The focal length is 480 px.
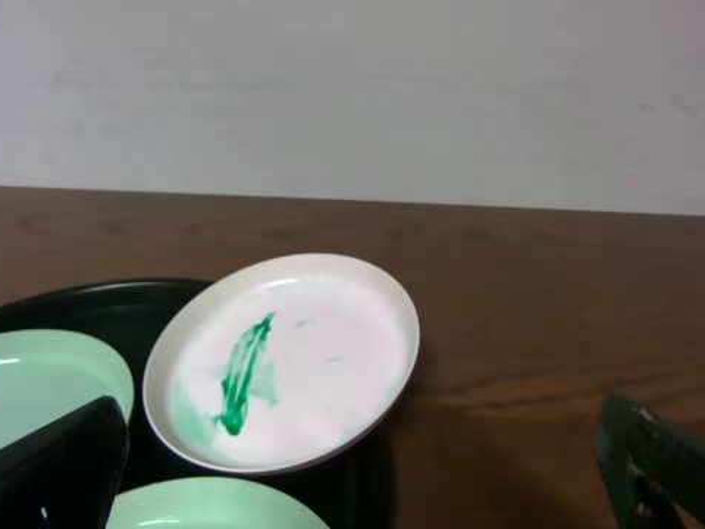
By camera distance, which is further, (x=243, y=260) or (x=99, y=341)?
(x=243, y=260)

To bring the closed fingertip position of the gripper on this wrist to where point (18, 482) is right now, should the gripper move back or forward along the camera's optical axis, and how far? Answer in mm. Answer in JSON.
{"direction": "back", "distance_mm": 29}

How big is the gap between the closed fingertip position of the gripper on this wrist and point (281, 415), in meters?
0.211

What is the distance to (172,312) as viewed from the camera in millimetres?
398

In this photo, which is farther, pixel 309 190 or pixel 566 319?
pixel 309 190

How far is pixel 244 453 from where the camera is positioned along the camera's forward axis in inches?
10.87

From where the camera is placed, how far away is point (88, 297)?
1.299ft

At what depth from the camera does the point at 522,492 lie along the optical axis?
267mm

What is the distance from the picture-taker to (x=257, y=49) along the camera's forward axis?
53.1 centimetres

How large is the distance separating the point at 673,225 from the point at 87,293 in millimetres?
634

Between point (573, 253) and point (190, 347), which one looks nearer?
point (190, 347)

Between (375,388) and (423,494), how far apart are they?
0.067 m

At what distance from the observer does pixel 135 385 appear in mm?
331

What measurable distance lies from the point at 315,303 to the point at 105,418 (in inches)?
10.95

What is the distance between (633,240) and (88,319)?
0.559 m

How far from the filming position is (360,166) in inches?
23.36

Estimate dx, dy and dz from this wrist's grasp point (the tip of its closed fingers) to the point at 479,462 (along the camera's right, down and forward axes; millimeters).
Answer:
(77, 84, 190)

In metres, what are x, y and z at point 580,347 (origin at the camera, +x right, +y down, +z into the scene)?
(0.181, 0.066, 0.376)

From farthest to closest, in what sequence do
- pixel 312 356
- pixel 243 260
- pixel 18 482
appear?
pixel 243 260 → pixel 312 356 → pixel 18 482

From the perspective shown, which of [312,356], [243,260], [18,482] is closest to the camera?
[18,482]

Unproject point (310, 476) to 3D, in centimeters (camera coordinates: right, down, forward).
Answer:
(-2.4, 12.0, 26.9)

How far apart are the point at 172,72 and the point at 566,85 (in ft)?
1.476

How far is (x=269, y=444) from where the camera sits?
0.279 meters

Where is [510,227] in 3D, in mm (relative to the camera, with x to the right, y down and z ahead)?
(185, -44, 559)

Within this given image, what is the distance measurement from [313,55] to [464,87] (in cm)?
17.4

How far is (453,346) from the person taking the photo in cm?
37.8

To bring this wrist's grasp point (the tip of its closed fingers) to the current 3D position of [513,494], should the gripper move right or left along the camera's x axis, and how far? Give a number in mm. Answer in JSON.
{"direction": "right", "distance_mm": 91}
